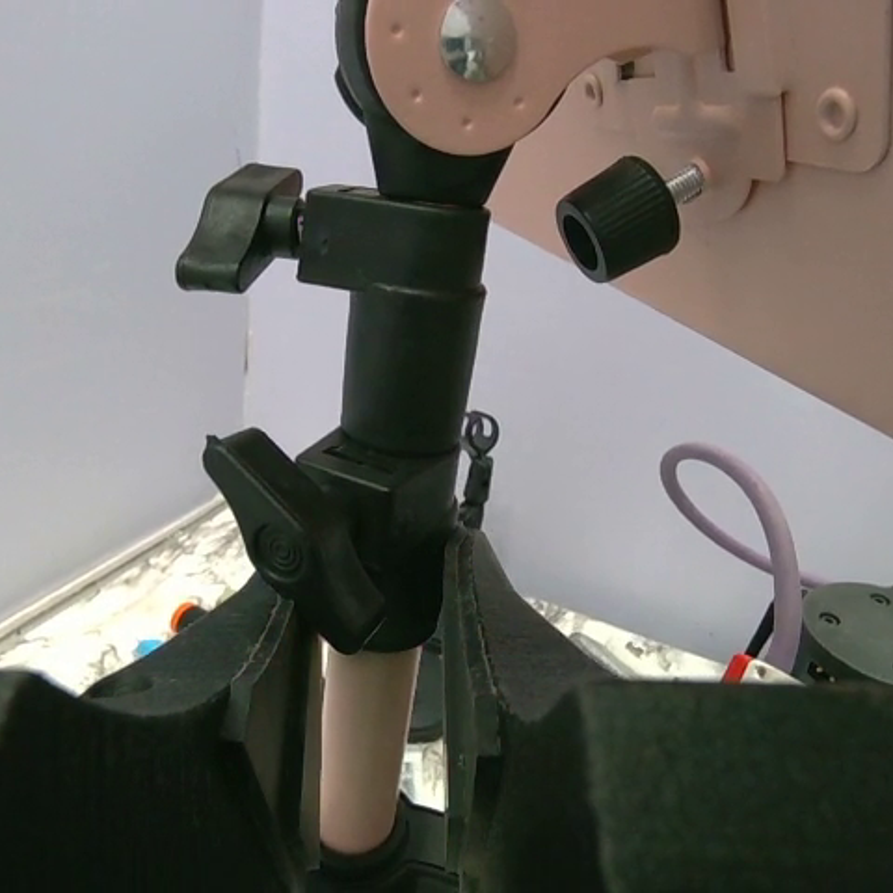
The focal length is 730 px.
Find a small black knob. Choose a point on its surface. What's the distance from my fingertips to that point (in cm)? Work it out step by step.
Where the fingertips would meet: at (389, 548), depth: about 14.9 cm
Small black knob: at (616, 222), depth: about 12.3 cm
Ahead = object depth - fingertip depth = 12.3 - 14.9 = -2.6 cm
Right of the fingertips: about 3.9 cm
Down from the fingertips: about -5.8 cm
Straight-line distance = sqrt(ahead^2 + right^2 + down^2) = sqrt((-2.6)^2 + 3.9^2 + (-5.8)^2) = 7.5 cm
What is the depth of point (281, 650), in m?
0.09
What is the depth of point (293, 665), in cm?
9.5
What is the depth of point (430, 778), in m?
0.58
